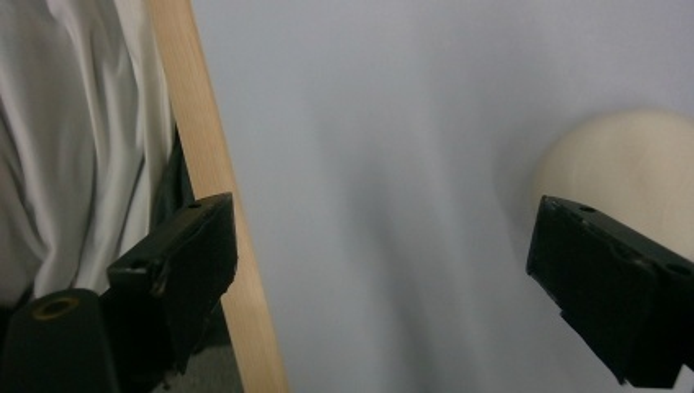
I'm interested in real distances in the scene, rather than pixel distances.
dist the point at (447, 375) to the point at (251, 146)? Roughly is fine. 6 in.
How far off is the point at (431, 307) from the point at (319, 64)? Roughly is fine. 5 in.
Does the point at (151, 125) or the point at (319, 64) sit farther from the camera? The point at (151, 125).
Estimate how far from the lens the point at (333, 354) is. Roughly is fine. 7 in.
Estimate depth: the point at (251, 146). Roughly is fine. 7 in.
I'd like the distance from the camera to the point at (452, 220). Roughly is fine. 7 in.
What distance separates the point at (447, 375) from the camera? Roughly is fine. 7 in.
